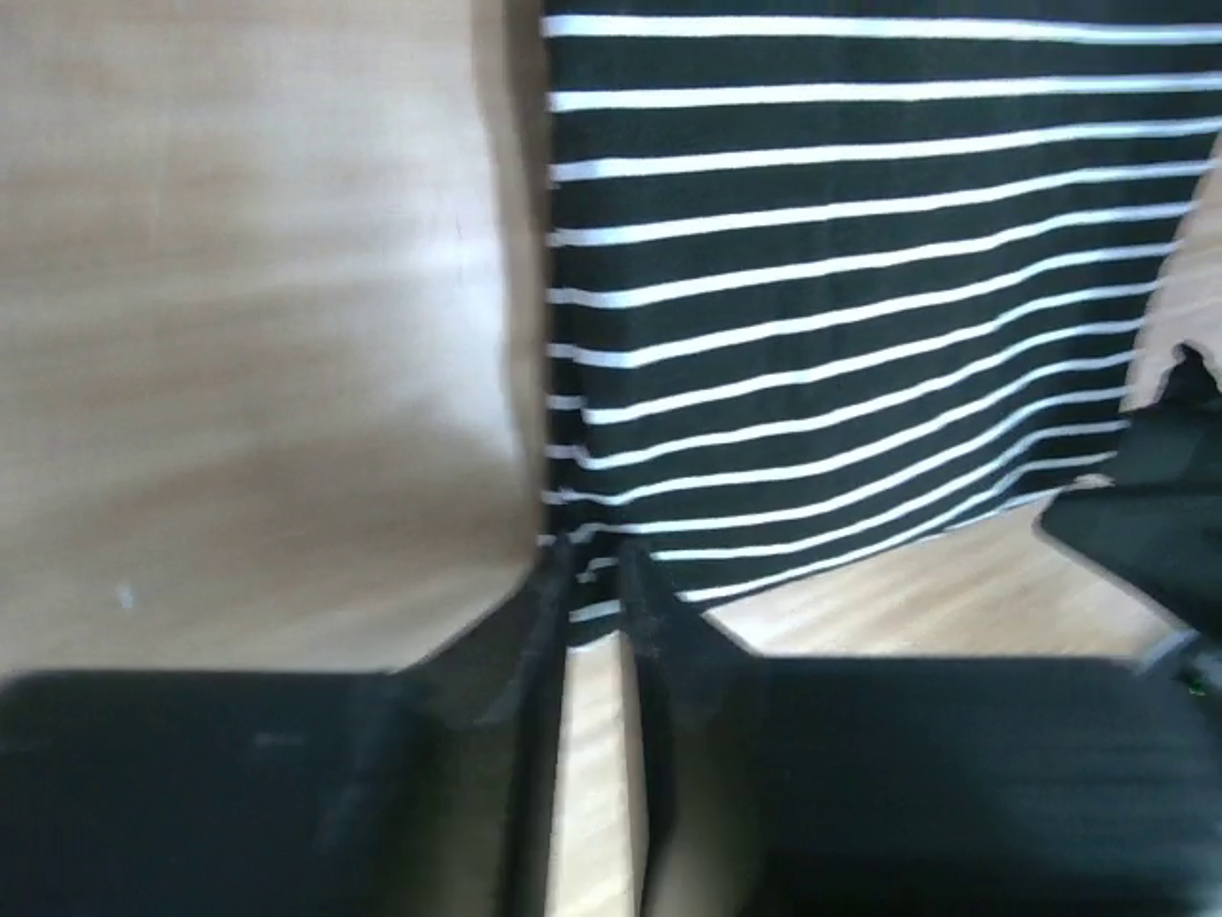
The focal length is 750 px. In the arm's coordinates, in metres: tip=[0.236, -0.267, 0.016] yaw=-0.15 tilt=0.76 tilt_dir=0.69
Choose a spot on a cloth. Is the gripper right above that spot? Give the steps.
Cloth: pixel (860, 247)
Spot straight below the gripper: (582, 544)
Offset right in the picture: about 0.069 m
Offset up in the picture: about 0.057 m
Picture right, in the arm's axes = (cos(yaw), sin(yaw)) = (cos(-0.15), sin(-0.15)) = (0.989, -0.149)
Picture up, in the arm's axes = (-sin(yaw), cos(yaw)) = (0.149, 0.989)
Move = offset right * picture right + offset up * picture up = 0.069 * (0.989, -0.149) + 0.057 * (0.149, 0.989) = (0.077, 0.046) m
Goal = tip + move = (0.236, -0.267) + (0.077, 0.046) = (0.313, -0.221) m
Length of the move = sqrt(0.077^2 + 0.046^2) = 0.090 m
Lined up (within 0.02 m)? 0.090 >= 0.02, so no
